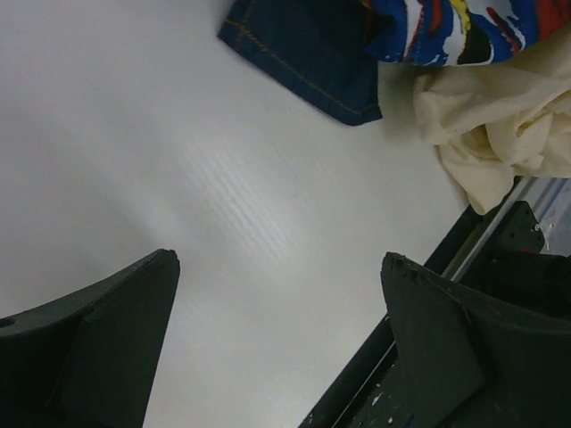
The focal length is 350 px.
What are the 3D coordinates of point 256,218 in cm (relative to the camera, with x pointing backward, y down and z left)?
(-25.6, 0.1, 2.2)

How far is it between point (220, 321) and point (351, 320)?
11.5 centimetres

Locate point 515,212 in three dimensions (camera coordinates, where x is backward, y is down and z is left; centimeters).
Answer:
(-39.0, -0.4, -25.7)

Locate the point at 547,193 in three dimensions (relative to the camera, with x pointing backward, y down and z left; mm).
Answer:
(-440, -28, -332)

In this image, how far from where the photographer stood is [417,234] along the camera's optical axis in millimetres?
334

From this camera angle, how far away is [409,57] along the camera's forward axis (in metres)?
0.231

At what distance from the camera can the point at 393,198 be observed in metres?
0.320

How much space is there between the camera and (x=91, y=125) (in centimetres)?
20.7

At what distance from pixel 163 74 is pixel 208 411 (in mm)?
228

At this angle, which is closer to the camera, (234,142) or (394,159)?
(234,142)

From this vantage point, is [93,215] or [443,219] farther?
[443,219]

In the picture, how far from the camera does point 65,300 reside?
0.290 feet

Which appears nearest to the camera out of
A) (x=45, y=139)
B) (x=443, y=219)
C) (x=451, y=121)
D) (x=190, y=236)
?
(x=45, y=139)

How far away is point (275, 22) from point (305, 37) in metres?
0.026

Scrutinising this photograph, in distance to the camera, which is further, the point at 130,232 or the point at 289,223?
the point at 289,223

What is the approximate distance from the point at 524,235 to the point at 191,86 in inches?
15.35

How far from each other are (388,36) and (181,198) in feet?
0.564

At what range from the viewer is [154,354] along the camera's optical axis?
4.76 inches

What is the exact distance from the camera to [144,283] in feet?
0.367

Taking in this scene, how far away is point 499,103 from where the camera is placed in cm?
27.3

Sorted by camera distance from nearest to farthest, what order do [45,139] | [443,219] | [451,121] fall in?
1. [45,139]
2. [451,121]
3. [443,219]

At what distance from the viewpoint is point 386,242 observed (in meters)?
0.316

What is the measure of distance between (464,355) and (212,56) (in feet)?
0.768
